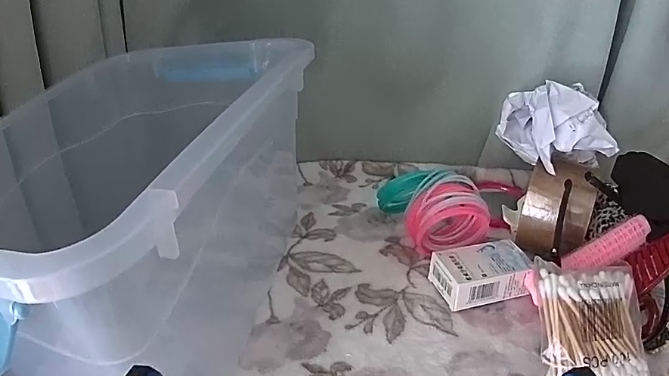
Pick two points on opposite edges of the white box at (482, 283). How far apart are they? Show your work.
Real size ≈ 4.7 cm
Endpoints: (474, 245), (487, 305)
Apparent size = √((487 − 474)² + (305 − 245)²) = 61 px
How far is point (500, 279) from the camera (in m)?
0.324
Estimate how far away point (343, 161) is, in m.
0.498
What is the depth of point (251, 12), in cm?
41.4
